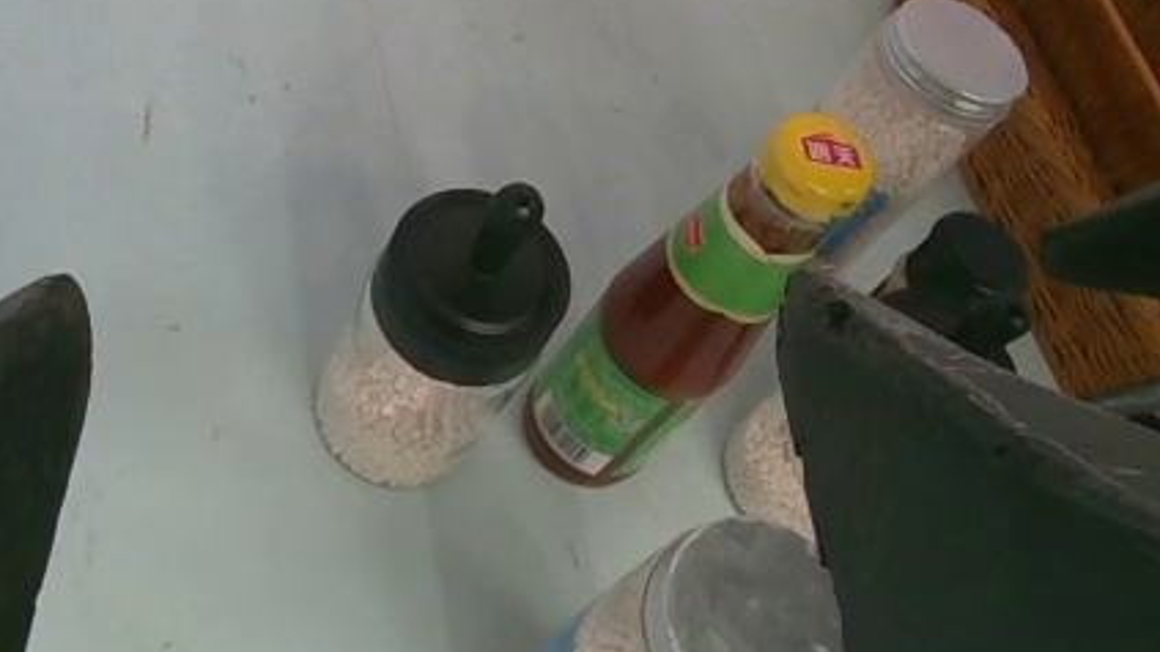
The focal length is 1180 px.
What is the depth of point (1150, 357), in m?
0.52
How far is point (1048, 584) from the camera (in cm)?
8.3
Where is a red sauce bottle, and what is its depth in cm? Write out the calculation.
Location: (659, 346)
Edges: (650, 251), (751, 351)
Span in pixels = sqrt((751 - 650)^2 + (351 - 251)^2) = 142 px
True span: about 4.5 cm
Distance = focal length * true span / span in pixels = 1180 * 4.5 / 142 = 37.4 cm
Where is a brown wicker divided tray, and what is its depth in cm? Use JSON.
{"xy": [1144, 99], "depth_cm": 64.7}
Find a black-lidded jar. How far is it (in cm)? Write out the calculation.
Location: (467, 291)
Edges: (367, 289), (521, 374)
Span in pixels = sqrt((521 - 367)^2 + (374 - 289)^2) = 176 px
True span: about 5.5 cm
Distance = focal length * true span / span in pixels = 1180 * 5.5 / 176 = 36.9 cm
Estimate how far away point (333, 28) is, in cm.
57.2
